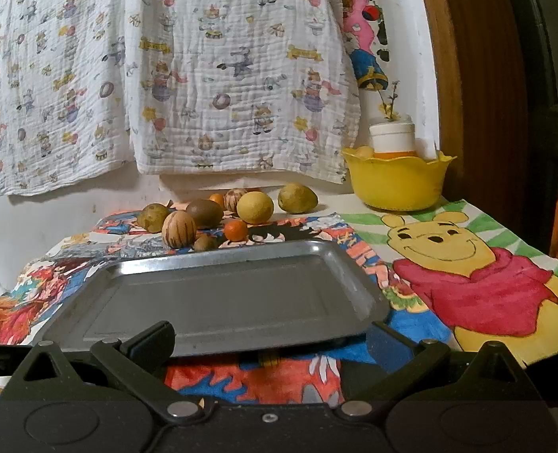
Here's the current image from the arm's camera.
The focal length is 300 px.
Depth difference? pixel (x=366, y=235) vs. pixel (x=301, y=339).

8.5 inches

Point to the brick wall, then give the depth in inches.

I don't see the brick wall anywhere in the frame.

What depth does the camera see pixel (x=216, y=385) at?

6.7 inches

